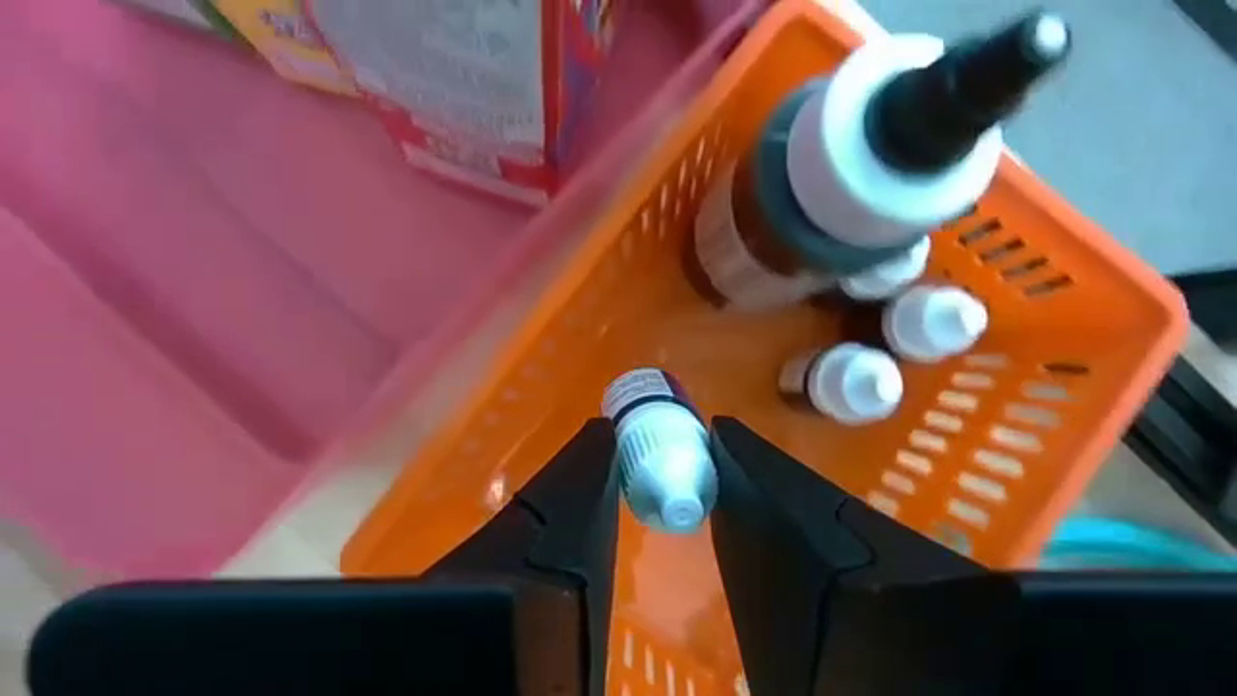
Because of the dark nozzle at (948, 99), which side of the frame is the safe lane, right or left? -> left
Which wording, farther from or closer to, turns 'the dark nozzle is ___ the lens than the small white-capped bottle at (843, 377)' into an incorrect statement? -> farther from
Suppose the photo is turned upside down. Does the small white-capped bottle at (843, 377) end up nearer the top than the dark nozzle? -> yes
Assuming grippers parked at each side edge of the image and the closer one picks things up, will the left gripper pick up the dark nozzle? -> no
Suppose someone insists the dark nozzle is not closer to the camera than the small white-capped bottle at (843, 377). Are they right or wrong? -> wrong
